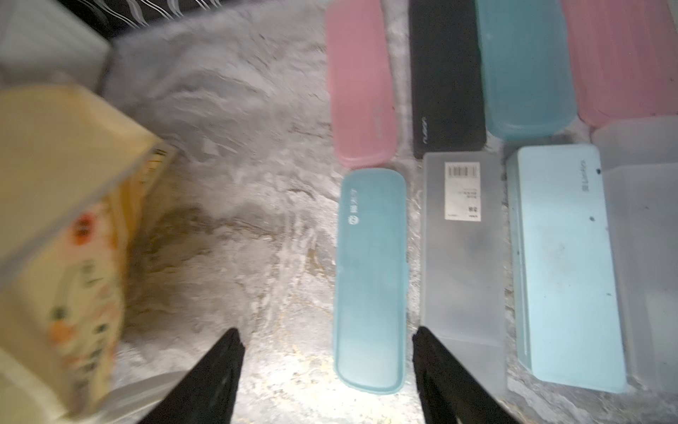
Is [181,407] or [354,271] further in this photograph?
[354,271]

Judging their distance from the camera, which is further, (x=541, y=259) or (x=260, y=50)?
(x=260, y=50)

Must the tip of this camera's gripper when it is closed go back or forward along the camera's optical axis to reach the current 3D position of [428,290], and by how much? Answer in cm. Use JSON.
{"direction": "forward", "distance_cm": 13.9}

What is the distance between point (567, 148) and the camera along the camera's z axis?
22.4 cm

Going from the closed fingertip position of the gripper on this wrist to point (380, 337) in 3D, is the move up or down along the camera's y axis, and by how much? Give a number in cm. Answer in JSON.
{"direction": "down", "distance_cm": 7.3}

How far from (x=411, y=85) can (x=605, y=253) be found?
0.233 m

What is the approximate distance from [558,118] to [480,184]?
10.4cm

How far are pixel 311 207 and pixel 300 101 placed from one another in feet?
0.455

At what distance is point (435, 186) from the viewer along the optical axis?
246 mm

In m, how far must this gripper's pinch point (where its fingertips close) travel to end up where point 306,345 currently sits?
0.206

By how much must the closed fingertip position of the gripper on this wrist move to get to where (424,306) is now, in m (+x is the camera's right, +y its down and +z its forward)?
(0.093, 0.039, 0.138)

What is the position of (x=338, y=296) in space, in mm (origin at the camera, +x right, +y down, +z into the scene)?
(9, 90, 262)

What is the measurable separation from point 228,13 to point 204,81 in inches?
4.48

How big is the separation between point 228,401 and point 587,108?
1.219 feet

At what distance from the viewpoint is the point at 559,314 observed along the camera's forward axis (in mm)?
204

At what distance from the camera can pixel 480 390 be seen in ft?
0.209

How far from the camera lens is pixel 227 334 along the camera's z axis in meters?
0.090

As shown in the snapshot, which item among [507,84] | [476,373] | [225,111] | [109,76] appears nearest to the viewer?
[476,373]

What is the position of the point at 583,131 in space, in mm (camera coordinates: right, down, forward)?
(258, -73, 240)

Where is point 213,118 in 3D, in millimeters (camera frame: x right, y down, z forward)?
(-173, -124, 353)

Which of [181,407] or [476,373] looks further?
[476,373]

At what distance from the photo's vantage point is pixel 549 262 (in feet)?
0.693

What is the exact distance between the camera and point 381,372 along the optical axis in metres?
0.239

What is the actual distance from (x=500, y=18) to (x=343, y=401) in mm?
432

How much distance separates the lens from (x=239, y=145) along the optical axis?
1.099 feet

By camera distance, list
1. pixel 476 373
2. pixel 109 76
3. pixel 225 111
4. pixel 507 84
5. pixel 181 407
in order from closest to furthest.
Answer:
pixel 181 407
pixel 476 373
pixel 507 84
pixel 225 111
pixel 109 76

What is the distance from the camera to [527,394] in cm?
22.1
